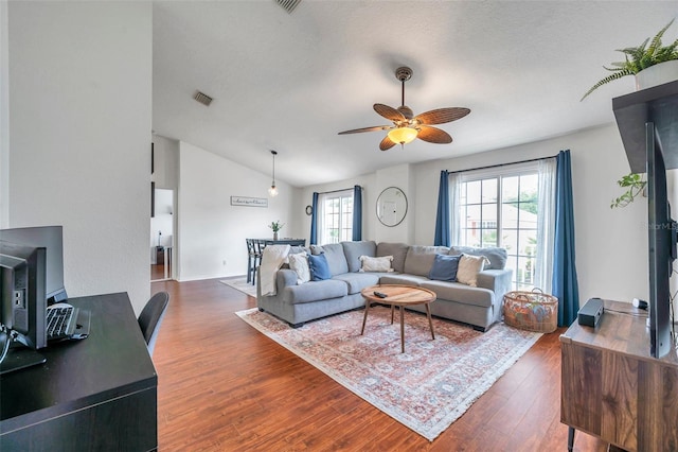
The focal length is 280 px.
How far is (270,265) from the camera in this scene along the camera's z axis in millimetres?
3742

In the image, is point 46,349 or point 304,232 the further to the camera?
point 304,232

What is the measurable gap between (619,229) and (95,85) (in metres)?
5.18

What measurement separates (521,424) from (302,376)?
154cm

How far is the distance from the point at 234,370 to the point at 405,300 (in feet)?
5.52

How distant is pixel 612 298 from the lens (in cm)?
321

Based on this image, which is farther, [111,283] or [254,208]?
[254,208]

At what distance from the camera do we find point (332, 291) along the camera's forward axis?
3.60 metres

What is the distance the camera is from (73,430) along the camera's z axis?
672 mm

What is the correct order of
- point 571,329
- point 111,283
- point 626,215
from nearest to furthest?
point 571,329 → point 111,283 → point 626,215

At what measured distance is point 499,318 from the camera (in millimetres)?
3541

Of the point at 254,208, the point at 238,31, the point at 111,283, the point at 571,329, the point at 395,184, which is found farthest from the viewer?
the point at 254,208

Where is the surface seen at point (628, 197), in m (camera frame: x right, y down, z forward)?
(3.11, -0.30, 2.97)

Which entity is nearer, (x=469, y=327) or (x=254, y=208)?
(x=469, y=327)

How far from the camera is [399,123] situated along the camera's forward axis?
242 cm

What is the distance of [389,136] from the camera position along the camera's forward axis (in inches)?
97.8

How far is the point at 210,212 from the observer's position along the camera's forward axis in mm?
6418

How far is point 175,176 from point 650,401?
7.20 m

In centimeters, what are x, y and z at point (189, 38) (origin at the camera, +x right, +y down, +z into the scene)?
(-150, -187, 277)

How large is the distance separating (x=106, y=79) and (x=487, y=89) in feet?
11.0

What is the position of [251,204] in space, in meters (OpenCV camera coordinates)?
(-2.24, -0.56, 7.10)

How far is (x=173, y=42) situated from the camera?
9.38 feet

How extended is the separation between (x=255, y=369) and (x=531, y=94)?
3.76 metres
